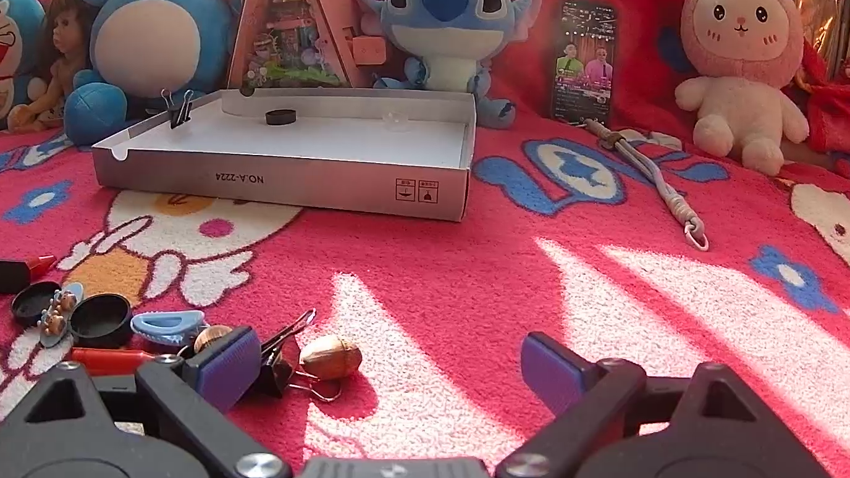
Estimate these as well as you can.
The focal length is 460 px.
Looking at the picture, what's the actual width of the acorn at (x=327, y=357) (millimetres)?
It's about 24 millimetres across.
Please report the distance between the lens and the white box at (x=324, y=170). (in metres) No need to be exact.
0.29 metres or so.
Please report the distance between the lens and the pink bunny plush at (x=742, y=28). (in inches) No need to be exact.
The pink bunny plush at (x=742, y=28) sits about 15 inches away.
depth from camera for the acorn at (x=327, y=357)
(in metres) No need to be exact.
Around 0.17 metres.
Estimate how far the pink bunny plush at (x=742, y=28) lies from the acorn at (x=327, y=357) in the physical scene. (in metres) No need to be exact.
About 0.53 metres apart.
